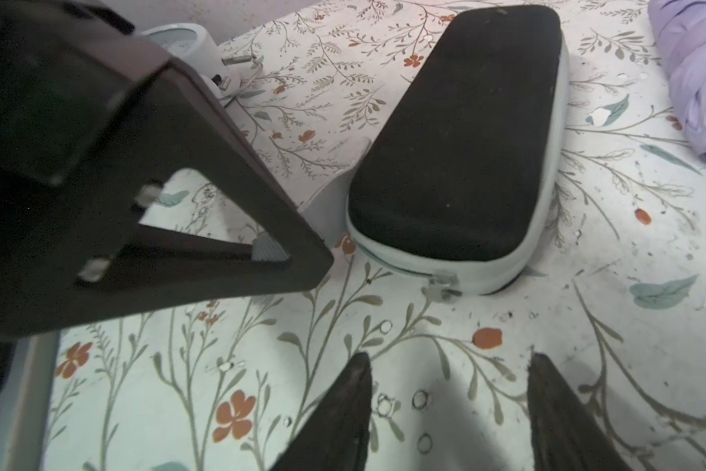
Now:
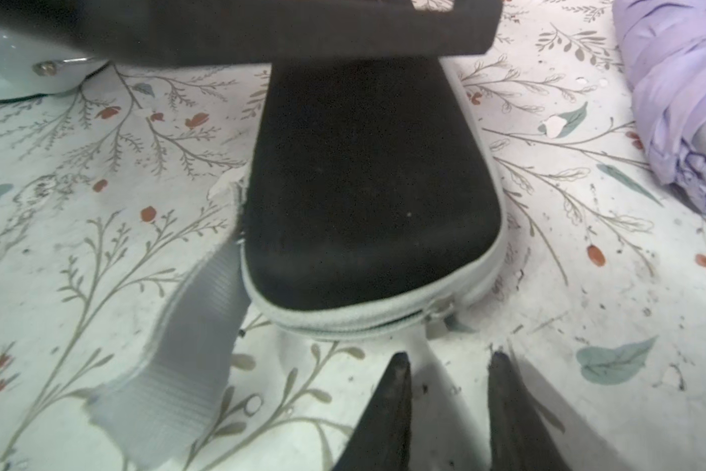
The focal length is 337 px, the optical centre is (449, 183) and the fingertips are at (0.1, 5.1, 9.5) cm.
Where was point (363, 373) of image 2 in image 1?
[461, 306]
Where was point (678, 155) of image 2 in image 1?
out of view
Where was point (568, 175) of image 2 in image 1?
[615, 156]
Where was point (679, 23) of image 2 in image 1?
out of view
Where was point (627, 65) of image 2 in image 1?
[663, 58]
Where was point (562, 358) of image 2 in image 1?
[618, 292]
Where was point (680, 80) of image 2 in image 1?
out of view
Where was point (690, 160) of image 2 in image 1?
out of view
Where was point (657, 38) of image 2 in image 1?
[688, 32]
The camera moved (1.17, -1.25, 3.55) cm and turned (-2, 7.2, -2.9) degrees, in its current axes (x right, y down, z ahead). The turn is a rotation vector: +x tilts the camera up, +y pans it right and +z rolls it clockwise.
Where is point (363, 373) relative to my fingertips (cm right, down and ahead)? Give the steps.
In image 1: (461, 306)
Lens distortion: small
Without the rotation = (461, 306) rotated by (2, -7.2, 2.9) degrees = (413, 293)
Disparity in y = 293 - 373 = -80 px
Pixels from centre = 293 - 183 = 110 px
Depth = (focal length · move down - pixels from centre · move ahead) / disparity = (337 · (-1.25) - 110 · 3.55) / (-80) = (-421.25 - 390.5) / (-80) = -811.75 / (-80) = 10.1 cm
Right of the camera ≈ -2.6 cm
Down from the camera ≈ 5.3 cm
From the fingertips = (right, down, depth) - fingertips = (-2.6, 5.3, 10.1) - (0.1, 5.1, 9.5) = (-2.7, 0.2, 0.6) cm
Between the fingers? maybe
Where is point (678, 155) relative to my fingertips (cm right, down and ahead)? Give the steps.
In image 1: out of view, so can't triangulate
Depth by eye ≈ 11.8 cm
Right of the camera = (x - centre x) · depth / focal length = (678 - 449) · 11.8 / 337 = 8.0 cm
Down from the camera = (y - centre y) · depth / focal length = (155 - 183) · 11.8 / 337 = -1.0 cm
From the fingertips = (right, down, depth) - fingertips = (8.0, -1.0, 11.8) - (0.1, 5.1, 9.5) = (7.9, -6.1, 2.3) cm
Between the fingers? no
